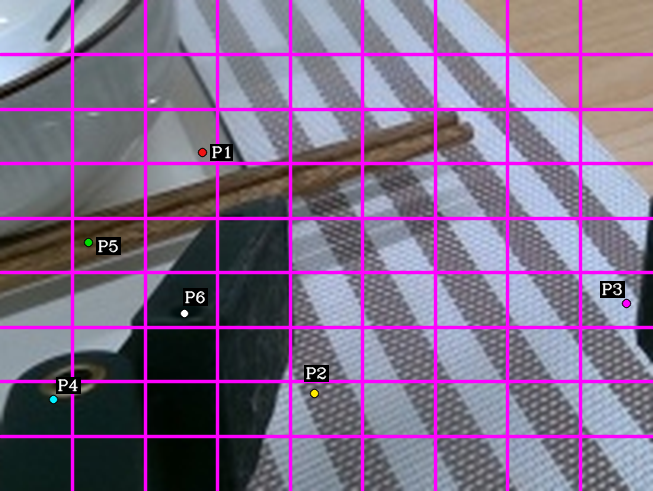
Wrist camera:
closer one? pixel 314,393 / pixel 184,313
Pixel 184,313 is in front.

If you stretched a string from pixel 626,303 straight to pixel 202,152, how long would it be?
Looks like 13.0 cm.

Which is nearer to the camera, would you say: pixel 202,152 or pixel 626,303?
Pixel 626,303, I think.

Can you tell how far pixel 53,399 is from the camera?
Looks like 6.8 cm.

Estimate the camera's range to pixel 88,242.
17.1 cm from the camera.

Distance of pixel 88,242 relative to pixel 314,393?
Just about 6.5 cm.

